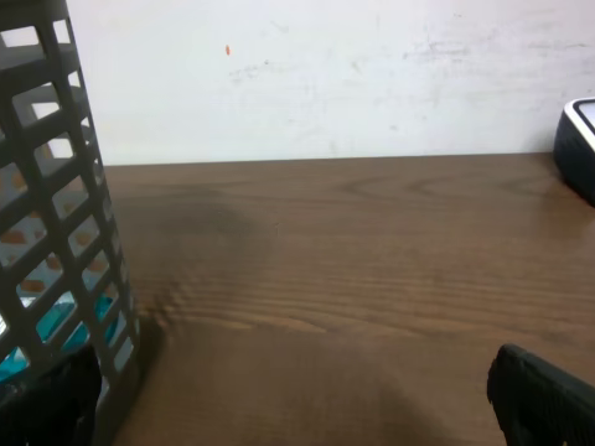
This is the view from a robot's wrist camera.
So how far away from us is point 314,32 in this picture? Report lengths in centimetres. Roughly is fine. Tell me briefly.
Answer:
From the viewpoint of this photo, point 314,32 is 52 cm away.
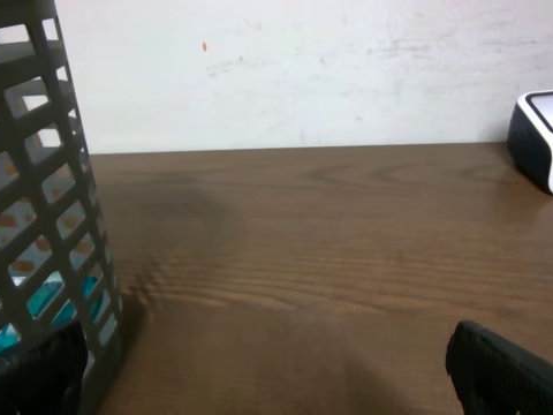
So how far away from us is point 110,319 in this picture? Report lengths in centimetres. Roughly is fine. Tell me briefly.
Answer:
From the viewpoint of this photo, point 110,319 is 26 cm away.
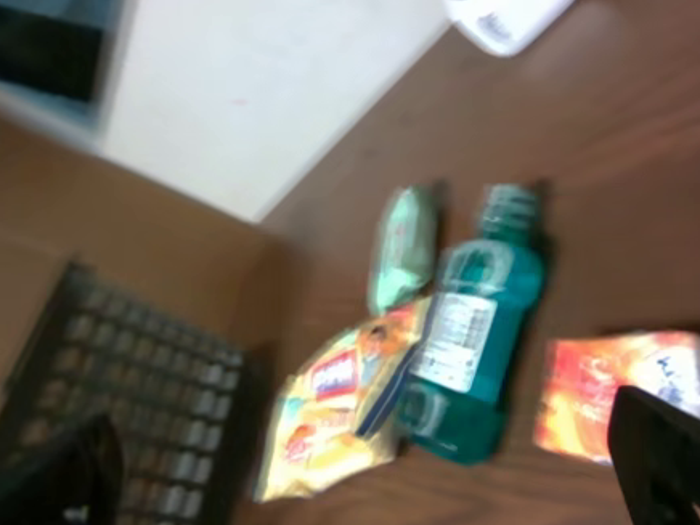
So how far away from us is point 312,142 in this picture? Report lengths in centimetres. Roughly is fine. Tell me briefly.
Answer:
From the viewpoint of this photo, point 312,142 is 86 cm away.
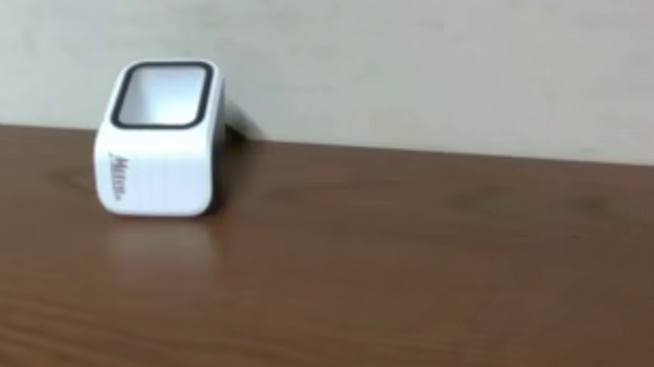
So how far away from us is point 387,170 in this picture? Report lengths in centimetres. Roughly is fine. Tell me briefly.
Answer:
From the viewpoint of this photo, point 387,170 is 58 cm away.
